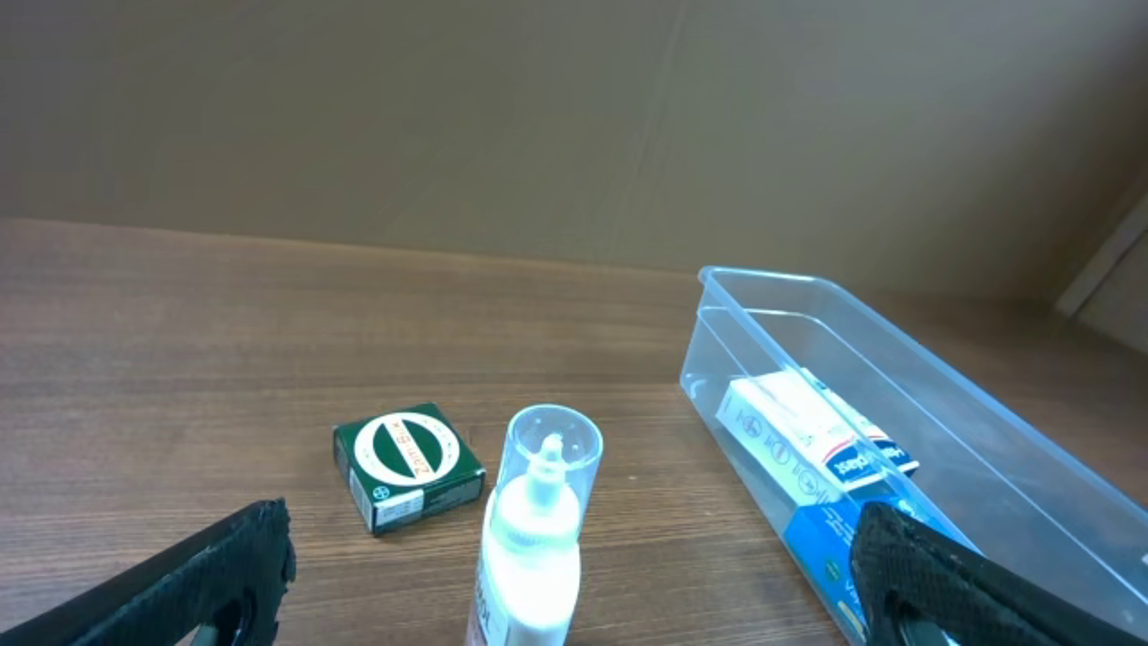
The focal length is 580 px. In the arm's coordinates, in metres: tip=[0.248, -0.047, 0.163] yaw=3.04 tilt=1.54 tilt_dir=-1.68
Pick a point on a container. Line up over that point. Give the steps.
Container: at (1046, 519)
Spot straight below the gripper: below the image
Gap right in the image ~ 0.282 m
Gap up in the image ~ 0.157 m
Image right, in the arm's axes = (cos(yaw), sin(yaw)) = (cos(3.04), sin(3.04)) = (-0.995, 0.101)
Image up, in the arm's axes = (-sin(yaw), cos(yaw)) = (-0.101, -0.995)
Move = gap right * image right + gap up * image up = 0.282 * (-0.995, 0.101) + 0.157 * (-0.101, -0.995) = (-0.296, -0.128) m
Goal = tip + move = (0.248, -0.047) + (-0.296, -0.128) = (-0.048, -0.175) m
Length of the move = sqrt((-0.296)**2 + (-0.128)**2) = 0.322 m
Lined up before moving (within 0.02 m)? 0.322 >= 0.02, so no
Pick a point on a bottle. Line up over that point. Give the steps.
Bottle: at (551, 451)
Spot straight below the gripper: below the image
Gap right in the image ~ 0.003 m
Gap up in the image ~ 0.070 m
Image right, in the arm's axes = (cos(yaw), sin(yaw)) = (cos(3.04), sin(3.04)) = (-0.995, 0.101)
Image up, in the arm's axes = (-sin(yaw), cos(yaw)) = (-0.101, -0.995)
Move = gap right * image right + gap up * image up = 0.003 * (-0.995, 0.101) + 0.070 * (-0.101, -0.995) = (-0.010, -0.069) m
Goal = tip + move = (0.248, -0.047) + (-0.010, -0.069) = (0.238, -0.116) m
Length of the move = sqrt((-0.010)**2 + (-0.069)**2) = 0.070 m
Lined up before moving (within 0.02 m)? 0.070 >= 0.02, so no
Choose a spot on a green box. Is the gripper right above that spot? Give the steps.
Green box: at (413, 472)
Spot straight below the gripper: below the image
Gap right in the image ~ -0.055 m
Gap up in the image ~ 0.165 m
Image right, in the arm's axes = (cos(yaw), sin(yaw)) = (cos(3.04), sin(3.04)) = (-0.995, 0.101)
Image up, in the arm's axes = (-sin(yaw), cos(yaw)) = (-0.101, -0.995)
Move = gap right * image right + gap up * image up = -0.055 * (-0.995, 0.101) + 0.165 * (-0.101, -0.995) = (0.038, -0.170) m
Goal = tip + move = (0.248, -0.047) + (0.038, -0.170) = (0.286, -0.217) m
Length of the move = sqrt(0.038**2 + (-0.170)**2) = 0.174 m
Lined up (within 0.02 m)? 0.174 >= 0.02, so no
